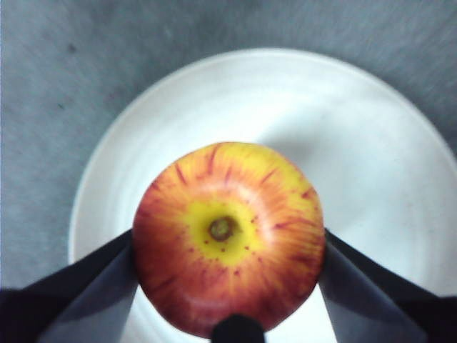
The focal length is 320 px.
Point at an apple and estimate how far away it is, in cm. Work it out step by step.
Position in the image: (227, 231)
Edge pixels: (134, 249), (322, 226)
Size in the image = √((322 - 134)² + (249 - 226)²) = 189 px
Physical size ≈ 6.3 cm
Depth = focal length · physical size / size in the image = 320 · 6.3 / 189 = 10.7 cm
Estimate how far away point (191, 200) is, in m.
0.104
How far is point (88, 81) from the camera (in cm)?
20.2
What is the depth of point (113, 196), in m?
0.192
